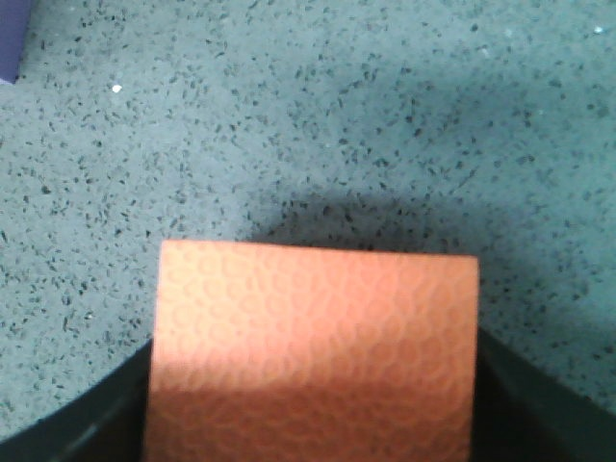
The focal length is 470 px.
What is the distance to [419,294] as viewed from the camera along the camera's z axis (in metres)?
0.089

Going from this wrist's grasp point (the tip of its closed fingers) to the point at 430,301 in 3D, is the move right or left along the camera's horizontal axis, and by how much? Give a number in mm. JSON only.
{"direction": "right", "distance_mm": 21}

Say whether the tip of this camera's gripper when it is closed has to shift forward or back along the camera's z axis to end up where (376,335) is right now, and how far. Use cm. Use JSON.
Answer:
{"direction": "back", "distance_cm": 2.9}

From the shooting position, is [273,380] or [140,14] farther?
[140,14]

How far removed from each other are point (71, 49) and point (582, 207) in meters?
0.178

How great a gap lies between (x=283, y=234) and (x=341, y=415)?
76 mm

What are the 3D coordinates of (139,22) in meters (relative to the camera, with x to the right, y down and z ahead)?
(-0.058, -0.069, 0.168)

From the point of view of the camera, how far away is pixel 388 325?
8.8 cm

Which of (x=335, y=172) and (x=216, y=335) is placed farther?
(x=335, y=172)

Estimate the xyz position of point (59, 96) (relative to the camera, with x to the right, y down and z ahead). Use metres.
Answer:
(-0.086, -0.043, 0.168)

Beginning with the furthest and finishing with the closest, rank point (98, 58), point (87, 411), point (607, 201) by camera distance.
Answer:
point (98, 58) → point (607, 201) → point (87, 411)

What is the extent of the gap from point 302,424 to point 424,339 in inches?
1.08

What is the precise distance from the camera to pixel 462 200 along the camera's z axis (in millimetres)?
149

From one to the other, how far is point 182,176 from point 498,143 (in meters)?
0.103

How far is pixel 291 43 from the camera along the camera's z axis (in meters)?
0.161

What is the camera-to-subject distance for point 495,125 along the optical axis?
0.493 feet

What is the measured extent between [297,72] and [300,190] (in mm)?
40

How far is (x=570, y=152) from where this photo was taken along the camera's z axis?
14.7cm

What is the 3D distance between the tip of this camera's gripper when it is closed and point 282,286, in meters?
0.033

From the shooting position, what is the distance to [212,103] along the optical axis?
162mm

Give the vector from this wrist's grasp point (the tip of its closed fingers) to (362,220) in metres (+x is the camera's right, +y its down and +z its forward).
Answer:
(0.015, -0.032, 0.035)

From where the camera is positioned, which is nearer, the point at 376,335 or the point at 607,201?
the point at 376,335

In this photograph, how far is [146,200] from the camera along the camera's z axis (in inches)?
6.33

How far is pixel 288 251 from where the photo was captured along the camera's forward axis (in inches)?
3.65

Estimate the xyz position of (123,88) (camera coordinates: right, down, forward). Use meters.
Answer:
(-0.063, -0.046, 0.166)

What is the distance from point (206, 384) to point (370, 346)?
0.103 ft

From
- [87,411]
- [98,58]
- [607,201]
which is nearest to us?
[87,411]
